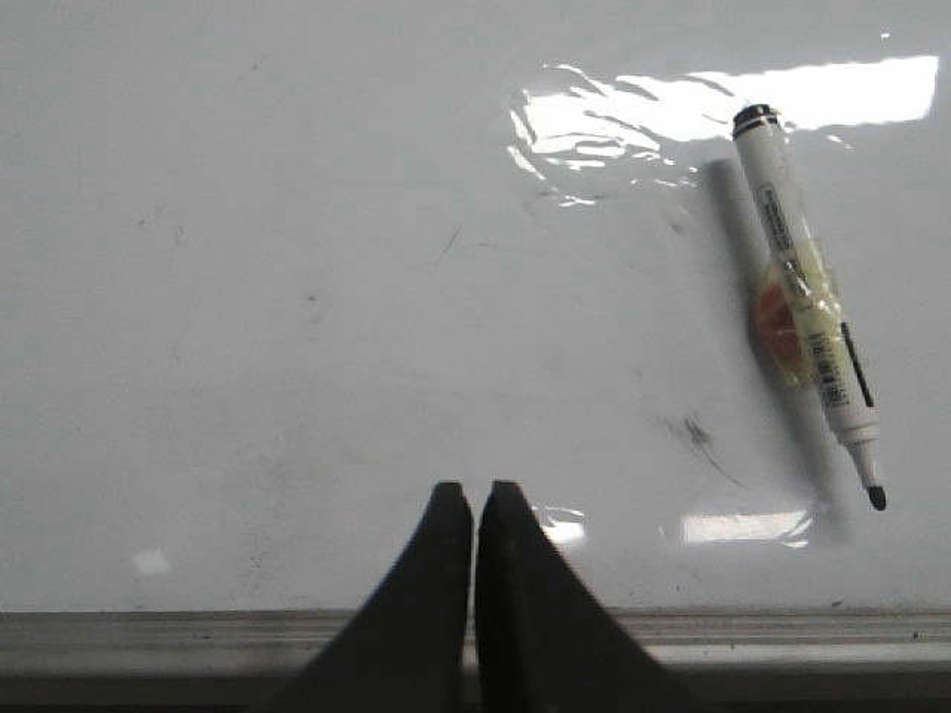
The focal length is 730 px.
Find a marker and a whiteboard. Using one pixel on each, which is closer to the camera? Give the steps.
Marker: pixel (807, 281), depth ≈ 24.2 cm
Whiteboard: pixel (342, 256), depth ≈ 26.6 cm
Compare the depths: 24.2 < 26.6
Closer: marker
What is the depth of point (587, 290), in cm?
26.4
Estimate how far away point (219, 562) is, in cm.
24.7
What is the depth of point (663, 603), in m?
0.24
